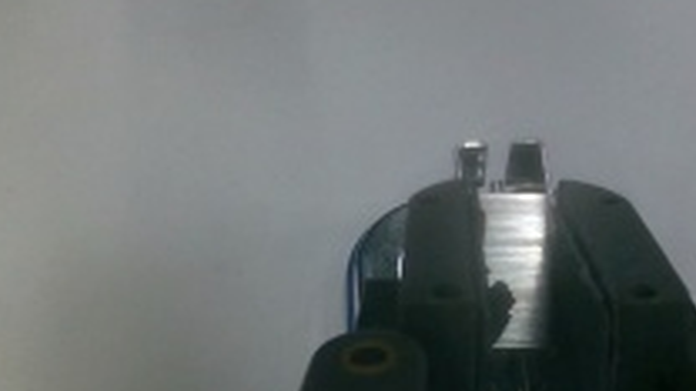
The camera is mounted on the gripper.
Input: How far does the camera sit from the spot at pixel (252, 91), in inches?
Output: 7.1 in.
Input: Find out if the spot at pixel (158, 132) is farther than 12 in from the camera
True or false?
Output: False.
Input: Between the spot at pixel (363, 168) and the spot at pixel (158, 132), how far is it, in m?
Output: 0.049 m.
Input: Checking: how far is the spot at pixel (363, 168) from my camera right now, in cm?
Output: 16.5 cm.
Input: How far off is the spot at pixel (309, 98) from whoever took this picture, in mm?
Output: 177 mm.
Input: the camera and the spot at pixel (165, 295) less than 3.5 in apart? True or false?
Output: False.
